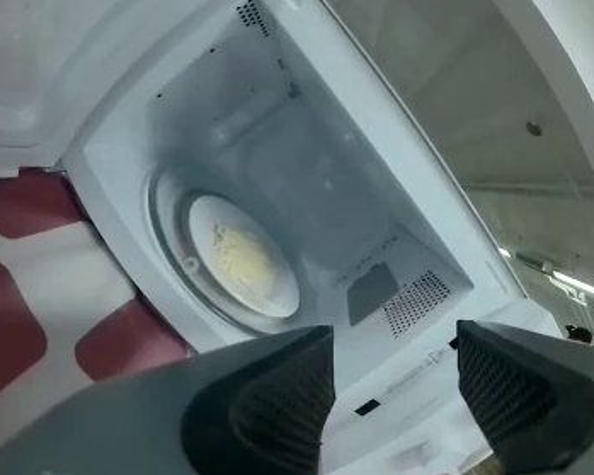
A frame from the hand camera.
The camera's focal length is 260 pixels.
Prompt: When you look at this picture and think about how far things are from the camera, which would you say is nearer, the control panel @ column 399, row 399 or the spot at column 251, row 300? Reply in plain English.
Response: Comparing how far the control panel @ column 399, row 399 and the spot at column 251, row 300 are from the camera, the nearer is the control panel @ column 399, row 399.

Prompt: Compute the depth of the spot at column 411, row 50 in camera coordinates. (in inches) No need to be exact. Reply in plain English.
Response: From the lens, the spot at column 411, row 50 is about 123 inches away.

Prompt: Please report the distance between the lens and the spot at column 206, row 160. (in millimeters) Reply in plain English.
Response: In this image, the depth of the spot at column 206, row 160 is roughly 378 millimeters.

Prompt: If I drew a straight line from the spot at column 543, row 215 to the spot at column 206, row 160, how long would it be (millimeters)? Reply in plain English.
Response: The real-world distance between the spot at column 543, row 215 and the spot at column 206, row 160 is approximately 4413 millimeters.

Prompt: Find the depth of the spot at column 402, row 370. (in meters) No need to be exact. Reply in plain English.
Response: In this image, the depth of the spot at column 402, row 370 is roughly 0.19 meters.

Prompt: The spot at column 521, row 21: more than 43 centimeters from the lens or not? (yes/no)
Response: yes

